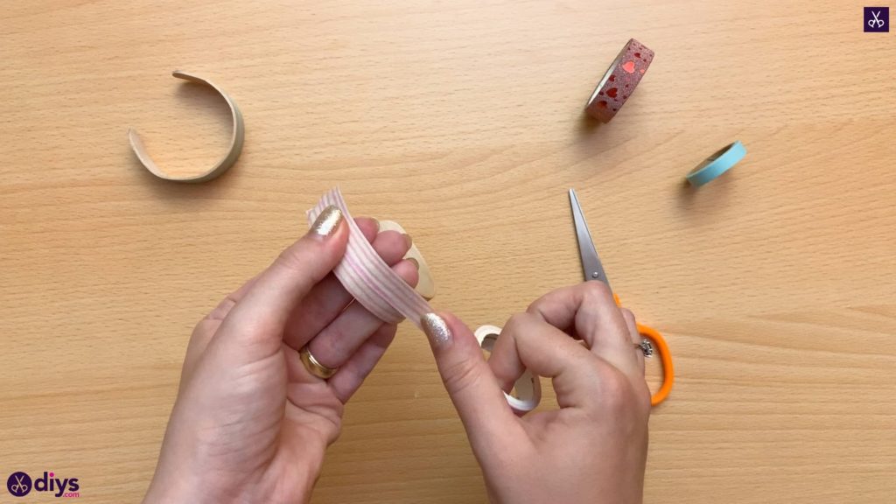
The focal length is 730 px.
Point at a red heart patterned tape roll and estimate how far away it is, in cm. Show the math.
Pixel: (619, 80)
Opposite edges: (594, 117), (643, 45)
Span in pixels = √((643 - 594)² + (117 - 45)²) = 87 px
Actual span ≈ 5.1 cm
Distance from the camera = focal length × actual span / span in pixels = 730 × 5.1 / 87 = 42.8 cm
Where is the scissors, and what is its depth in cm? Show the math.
Pixel: (601, 276)
Opposite edges: (569, 191), (671, 388)
Span in pixels = √((671 - 569)² + (388 - 191)²) = 222 px
Actual span ≈ 13.2 cm
Distance from the camera = focal length × actual span / span in pixels = 730 × 13.2 / 222 = 43.4 cm
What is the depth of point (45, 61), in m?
0.448
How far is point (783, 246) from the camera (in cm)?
44.1
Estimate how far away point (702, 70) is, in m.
0.447
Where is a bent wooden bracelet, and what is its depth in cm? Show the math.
Pixel: (215, 168)
Opposite edges: (144, 167), (241, 116)
Span in pixels = √((241 - 144)² + (167 - 116)²) = 110 px
Actual span ≈ 6.5 cm
Distance from the camera = focal length × actual span / span in pixels = 730 × 6.5 / 110 = 43.1 cm
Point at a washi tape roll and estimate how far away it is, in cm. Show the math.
Pixel: (521, 384)
Opposite edges: (481, 325), (534, 408)
Span in pixels = √((534 - 481)² + (408 - 325)²) = 98 px
Actual span ≈ 5.2 cm
Distance from the camera = focal length × actual span / span in pixels = 730 × 5.2 / 98 = 38.7 cm
